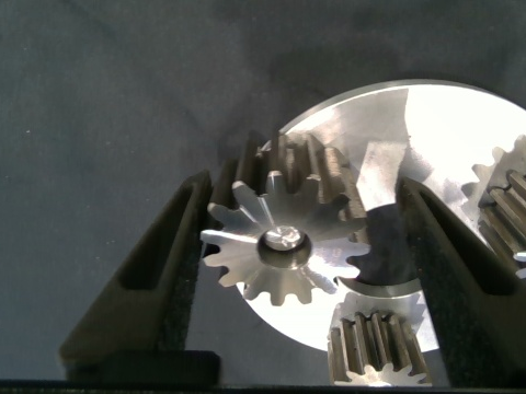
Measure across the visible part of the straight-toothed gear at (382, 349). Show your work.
Real size ≈ 3.9 cm
Edges: (329, 349), (419, 349)
Apparent size = 419 − 329 = 90 px
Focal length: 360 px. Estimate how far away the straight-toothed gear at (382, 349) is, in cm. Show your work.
Distance from the camera = focal length × real size / apparent size = 360 × 3.9 / 90 = 15.6 cm
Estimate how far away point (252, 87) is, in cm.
11.8
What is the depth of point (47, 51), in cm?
11.4
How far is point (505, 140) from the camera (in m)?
0.12
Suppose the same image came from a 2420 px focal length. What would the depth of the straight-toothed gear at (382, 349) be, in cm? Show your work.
Distance from the camera = focal length × real size / apparent size = 2420 × 3.9 / 90 = 104.9 cm
